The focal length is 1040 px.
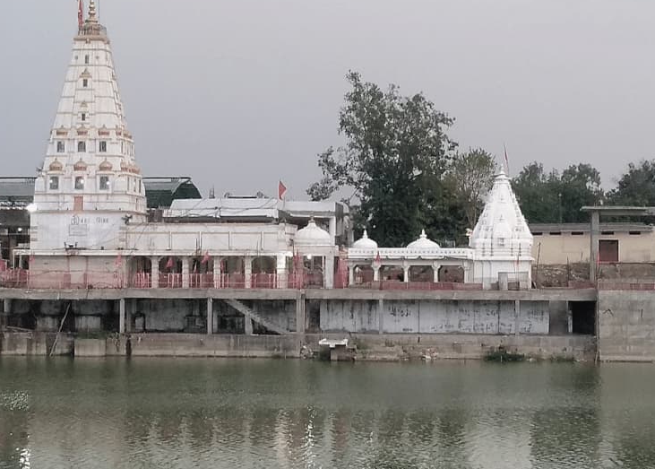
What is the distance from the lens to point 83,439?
35088 millimetres

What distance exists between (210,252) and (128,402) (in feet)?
53.0

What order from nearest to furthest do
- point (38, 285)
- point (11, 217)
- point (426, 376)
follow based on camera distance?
1. point (426, 376)
2. point (38, 285)
3. point (11, 217)

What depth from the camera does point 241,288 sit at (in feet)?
179

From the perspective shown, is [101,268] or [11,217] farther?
[11,217]

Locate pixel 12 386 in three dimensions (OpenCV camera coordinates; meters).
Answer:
(-13.25, 6.42, 43.81)

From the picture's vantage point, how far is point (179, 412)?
128ft

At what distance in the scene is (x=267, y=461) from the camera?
3235cm

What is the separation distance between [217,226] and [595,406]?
24.2m

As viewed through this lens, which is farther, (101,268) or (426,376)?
(101,268)

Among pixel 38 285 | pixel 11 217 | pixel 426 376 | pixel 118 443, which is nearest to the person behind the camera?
pixel 118 443

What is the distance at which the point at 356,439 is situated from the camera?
35018 millimetres

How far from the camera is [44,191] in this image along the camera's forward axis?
188ft

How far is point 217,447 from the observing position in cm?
3385

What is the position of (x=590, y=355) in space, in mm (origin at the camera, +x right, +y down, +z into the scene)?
(12948, 5944, 50636)

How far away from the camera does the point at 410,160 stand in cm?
7324

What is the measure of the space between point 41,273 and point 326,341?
16469mm

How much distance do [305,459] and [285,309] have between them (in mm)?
23329

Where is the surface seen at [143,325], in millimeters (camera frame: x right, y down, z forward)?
(-10007, 4982, 56590)

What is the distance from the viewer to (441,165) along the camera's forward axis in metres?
73.5

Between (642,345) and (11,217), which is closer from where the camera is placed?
(642,345)

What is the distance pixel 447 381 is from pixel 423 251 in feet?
52.0

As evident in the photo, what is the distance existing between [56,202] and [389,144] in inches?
995
